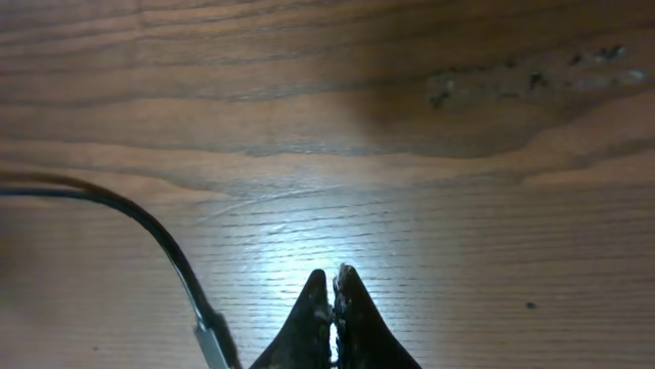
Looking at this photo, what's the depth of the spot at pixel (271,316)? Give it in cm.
Roughly 18.1 cm from the viewpoint.
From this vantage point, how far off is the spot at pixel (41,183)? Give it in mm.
Approximately 181 mm.
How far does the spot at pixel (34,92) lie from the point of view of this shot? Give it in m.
0.168 m or so.
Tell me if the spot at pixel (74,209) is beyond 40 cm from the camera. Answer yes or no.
no
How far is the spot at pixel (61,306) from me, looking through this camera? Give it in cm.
20.1 cm.
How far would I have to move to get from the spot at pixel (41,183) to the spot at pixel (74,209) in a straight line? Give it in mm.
About 22 mm.
